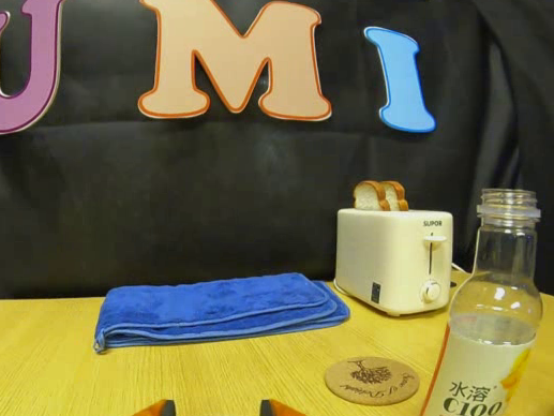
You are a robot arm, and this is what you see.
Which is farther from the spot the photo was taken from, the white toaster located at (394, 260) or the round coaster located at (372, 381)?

the white toaster

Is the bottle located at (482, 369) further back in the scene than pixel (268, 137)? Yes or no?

no

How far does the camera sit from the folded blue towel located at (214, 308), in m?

0.439 meters

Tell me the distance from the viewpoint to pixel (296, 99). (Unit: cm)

58.9 centimeters

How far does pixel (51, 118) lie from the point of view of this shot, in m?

0.461 meters

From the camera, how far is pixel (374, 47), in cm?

65.0 centimeters

